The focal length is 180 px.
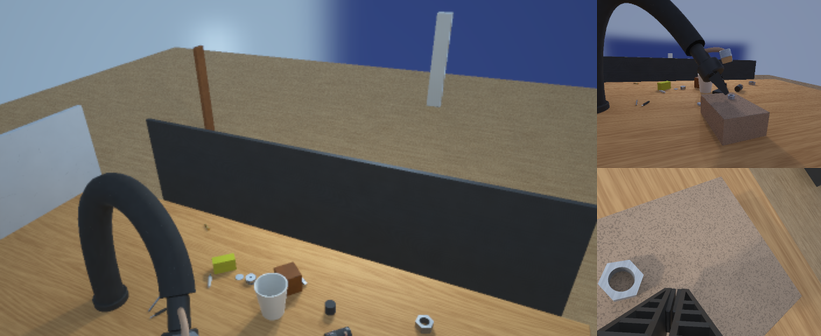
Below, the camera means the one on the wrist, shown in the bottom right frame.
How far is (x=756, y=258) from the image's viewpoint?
5.70 inches

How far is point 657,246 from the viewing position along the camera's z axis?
0.115m

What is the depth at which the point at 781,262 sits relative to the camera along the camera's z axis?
241 mm

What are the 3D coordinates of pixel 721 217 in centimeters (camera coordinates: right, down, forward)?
(0.9, -2.7, 14.3)

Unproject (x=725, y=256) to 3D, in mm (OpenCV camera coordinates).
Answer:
(12, 3, 133)

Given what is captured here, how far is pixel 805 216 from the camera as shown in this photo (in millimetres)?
1414

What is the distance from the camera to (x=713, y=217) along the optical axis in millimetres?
140

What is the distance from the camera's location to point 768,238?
0.246m

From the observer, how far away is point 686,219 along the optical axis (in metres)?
0.130

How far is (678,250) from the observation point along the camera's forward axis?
0.120 m

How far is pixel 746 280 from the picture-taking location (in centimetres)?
13.4

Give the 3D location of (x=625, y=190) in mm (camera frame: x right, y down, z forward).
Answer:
(-88, -65, 185)
